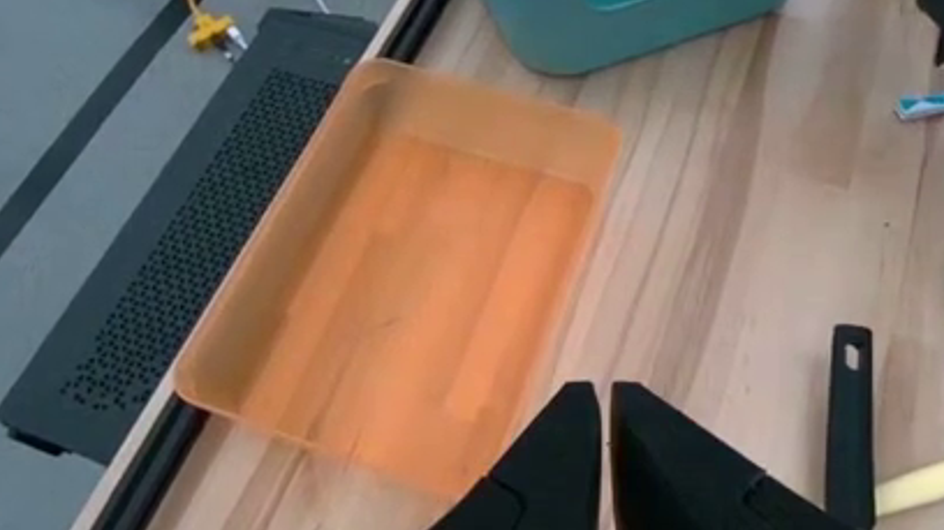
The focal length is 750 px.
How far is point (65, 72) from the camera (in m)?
1.701
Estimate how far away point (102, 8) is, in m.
1.790
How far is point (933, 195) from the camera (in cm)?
52.8
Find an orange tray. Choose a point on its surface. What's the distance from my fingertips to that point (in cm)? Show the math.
Where the fingertips would meet: pixel (605, 422), depth ≈ 11.0 cm
Orange tray: pixel (382, 315), depth ≈ 49.1 cm
Ahead = object depth - fingertip depth = 49.1 - 11.0 = 38.1 cm
Right of the fingertips ≈ -11.0 cm
Down from the fingertips ≈ -0.3 cm
Total distance = sqrt(ahead^2 + right^2 + down^2) = sqrt(38.1^2 + (-11.0)^2 + (-0.3)^2) = 39.7 cm
